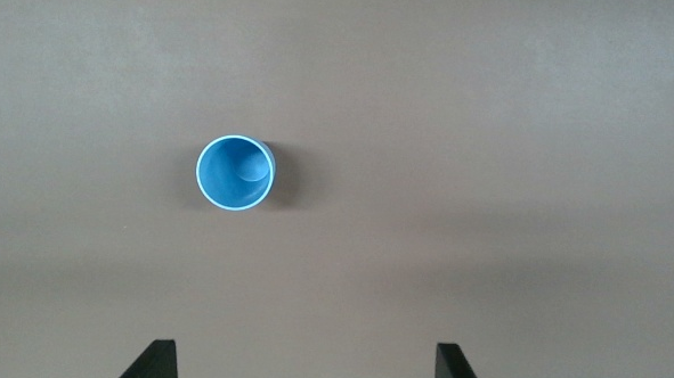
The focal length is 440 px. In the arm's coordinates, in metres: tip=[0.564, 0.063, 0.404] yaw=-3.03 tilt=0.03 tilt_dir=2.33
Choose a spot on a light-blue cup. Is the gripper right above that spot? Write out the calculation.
Light-blue cup: at (236, 166)
Where the gripper would land: (322, 194)
Gap right in the picture ≈ -0.108 m
Gap up in the picture ≈ 0.037 m
Picture right, in the arm's axes = (cos(yaw), sin(yaw)) = (cos(-3.03), sin(-3.03)) = (-0.994, -0.111)
Picture up, in the arm's axes = (-sin(yaw), cos(yaw)) = (0.111, -0.994)
Move = gap right × picture right + gap up × picture up = -0.108 × (-0.994, -0.111) + 0.037 × (0.111, -0.994) = (0.111, -0.025) m
New position = tip + move = (0.564, 0.063) + (0.111, -0.025) = (0.675, 0.038) m
Distance to move = √(0.111² + (-0.025)²) = 0.114 m
Lined up (within 0.02 m)? 0.114 ≥ 0.02, so no
